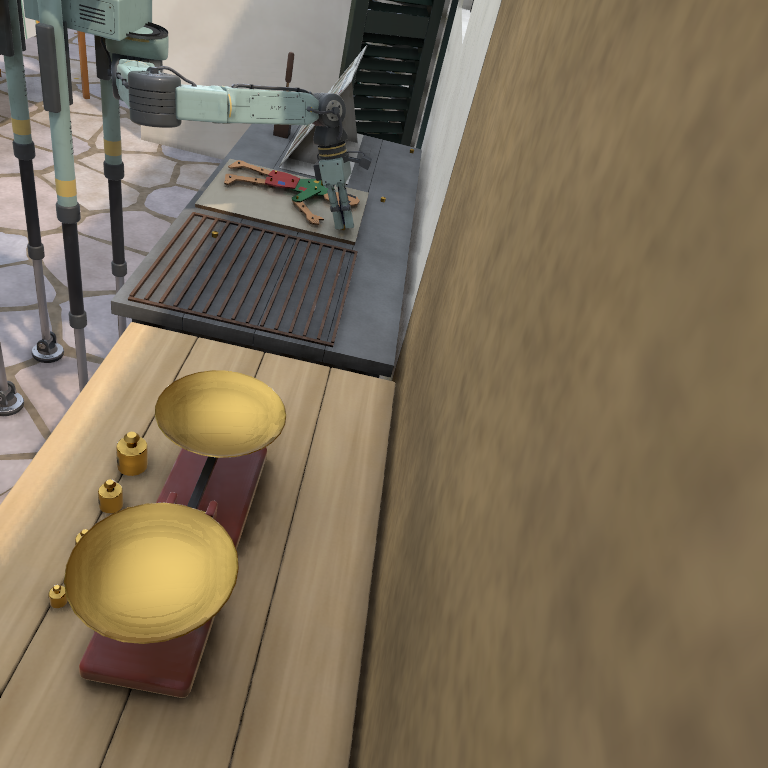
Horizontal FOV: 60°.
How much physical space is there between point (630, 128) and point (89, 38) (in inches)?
224.25

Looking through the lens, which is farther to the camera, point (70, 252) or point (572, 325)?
point (70, 252)

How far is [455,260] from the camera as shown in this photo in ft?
2.728

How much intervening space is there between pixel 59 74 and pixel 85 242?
153.5 centimetres

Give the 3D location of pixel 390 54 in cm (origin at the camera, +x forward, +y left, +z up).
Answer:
(239.3, -2.3, 118.0)

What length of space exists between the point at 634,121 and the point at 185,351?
3.245ft

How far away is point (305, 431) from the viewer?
42.87 inches

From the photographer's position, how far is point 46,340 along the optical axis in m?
2.207

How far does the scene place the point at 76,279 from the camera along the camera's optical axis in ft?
5.651

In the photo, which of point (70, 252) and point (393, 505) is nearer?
point (393, 505)

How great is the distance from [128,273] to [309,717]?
2353 mm

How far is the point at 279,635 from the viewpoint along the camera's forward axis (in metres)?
0.809

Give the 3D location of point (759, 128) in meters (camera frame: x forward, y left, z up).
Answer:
(0.200, -0.112, 0.076)

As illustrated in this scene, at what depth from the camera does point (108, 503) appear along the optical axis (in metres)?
0.877

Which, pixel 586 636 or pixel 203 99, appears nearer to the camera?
pixel 586 636

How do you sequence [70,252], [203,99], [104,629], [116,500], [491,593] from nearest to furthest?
[491,593], [104,629], [116,500], [203,99], [70,252]

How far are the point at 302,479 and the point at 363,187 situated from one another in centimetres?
107.1

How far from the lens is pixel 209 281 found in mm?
1328

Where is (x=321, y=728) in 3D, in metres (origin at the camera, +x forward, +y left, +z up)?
(0.736, 0.069, -0.379)

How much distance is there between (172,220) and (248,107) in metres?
1.974

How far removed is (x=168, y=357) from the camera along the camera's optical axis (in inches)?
45.53

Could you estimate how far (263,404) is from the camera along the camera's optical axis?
3.066 ft

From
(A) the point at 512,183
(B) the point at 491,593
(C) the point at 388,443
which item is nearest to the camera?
(B) the point at 491,593
